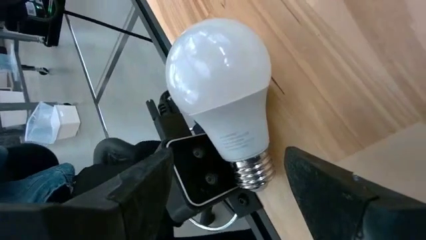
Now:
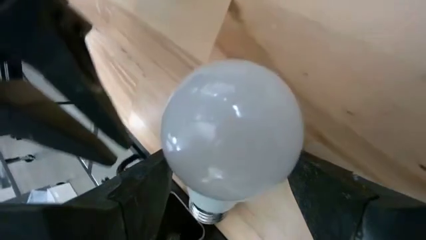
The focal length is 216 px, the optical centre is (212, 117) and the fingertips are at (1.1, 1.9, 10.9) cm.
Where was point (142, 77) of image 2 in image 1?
[220, 6]
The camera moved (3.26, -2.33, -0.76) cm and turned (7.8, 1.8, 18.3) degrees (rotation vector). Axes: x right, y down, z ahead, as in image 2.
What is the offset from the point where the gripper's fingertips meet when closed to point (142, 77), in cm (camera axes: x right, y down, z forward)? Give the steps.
Match in image 1: (220, 6)
Lens distortion: small
Without the rotation = (220, 6) rotated by (-7.8, -1.8, -18.3) degrees = (184, 44)
Disparity in x = 184 − 142 = 42 px
Pixels from centre = 184 − 212 = -28 px
Depth = (focal length × move right − pixels from centre × move ahead) / disparity = (216 × 3.26 − (-28) × (-0.76)) / 42 = (704.16 − 21.28) / 42 = 682.88 / 42 = 16.3 cm
Right of the camera = (x − centre x) × depth / focal length = (142 − 212) × 16.3 / 216 = -5.3 cm
Down from the camera = (y − centre y) × depth / focal length = (77 − 117) × 16.3 / 216 = -3.0 cm
From the fingertips = (right, down, depth) − fingertips = (-5.3, -3.0, 16.3) − (1.1, 1.9, 10.9) = (-6.4, -4.9, 5.4) cm
Between the fingers? no
